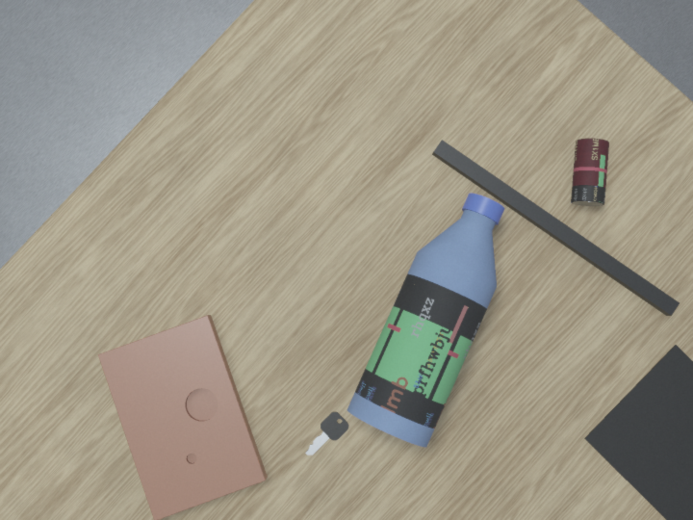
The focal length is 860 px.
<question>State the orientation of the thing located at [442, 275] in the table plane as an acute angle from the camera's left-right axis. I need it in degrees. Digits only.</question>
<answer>66</answer>
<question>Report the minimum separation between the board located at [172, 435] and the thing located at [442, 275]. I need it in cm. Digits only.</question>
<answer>7.9</answer>
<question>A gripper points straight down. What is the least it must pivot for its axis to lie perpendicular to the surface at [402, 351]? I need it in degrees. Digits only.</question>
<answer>27</answer>
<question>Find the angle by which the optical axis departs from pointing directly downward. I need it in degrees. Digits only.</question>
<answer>4</answer>
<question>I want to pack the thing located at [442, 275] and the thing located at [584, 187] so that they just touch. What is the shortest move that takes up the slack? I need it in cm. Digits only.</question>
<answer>6.0</answer>
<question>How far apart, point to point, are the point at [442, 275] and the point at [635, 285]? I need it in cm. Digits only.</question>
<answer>16.7</answer>
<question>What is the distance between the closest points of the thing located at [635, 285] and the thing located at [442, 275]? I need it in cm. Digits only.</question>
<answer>1.4</answer>
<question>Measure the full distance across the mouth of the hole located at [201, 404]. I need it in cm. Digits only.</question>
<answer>2.5</answer>
